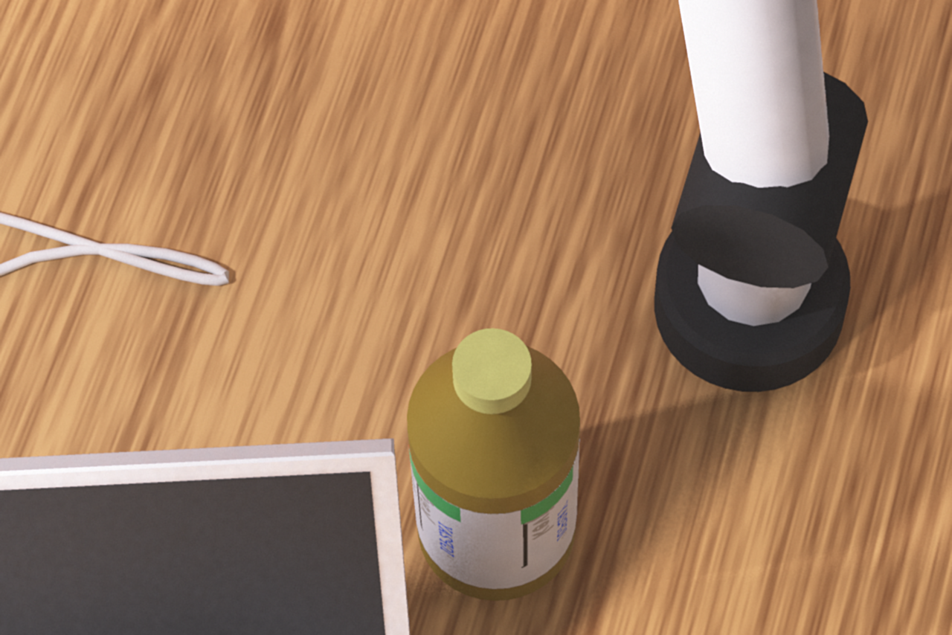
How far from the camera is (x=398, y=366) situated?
4.006ft

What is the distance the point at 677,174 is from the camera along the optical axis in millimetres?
1261

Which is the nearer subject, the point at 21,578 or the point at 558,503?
the point at 21,578

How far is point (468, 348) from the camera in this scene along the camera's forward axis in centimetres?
104.0

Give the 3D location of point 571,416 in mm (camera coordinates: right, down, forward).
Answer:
(38, 39, 1076)

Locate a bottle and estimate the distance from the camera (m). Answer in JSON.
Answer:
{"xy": [494, 466], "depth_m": 1.060}

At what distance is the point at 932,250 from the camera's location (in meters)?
1.242

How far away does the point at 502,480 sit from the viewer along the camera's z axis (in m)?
1.063

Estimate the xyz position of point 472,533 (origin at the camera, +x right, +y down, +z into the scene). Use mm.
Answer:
(-1, 87, 1104)

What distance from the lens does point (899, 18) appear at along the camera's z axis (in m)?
1.296

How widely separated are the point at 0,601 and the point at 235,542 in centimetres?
9.5

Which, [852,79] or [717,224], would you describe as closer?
[717,224]

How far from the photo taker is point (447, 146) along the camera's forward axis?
127.0cm

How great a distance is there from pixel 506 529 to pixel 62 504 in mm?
199

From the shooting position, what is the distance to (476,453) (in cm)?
105.7

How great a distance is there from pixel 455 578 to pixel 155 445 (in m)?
0.151

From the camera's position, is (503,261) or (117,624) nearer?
(117,624)

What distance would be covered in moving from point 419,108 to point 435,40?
0.123 ft
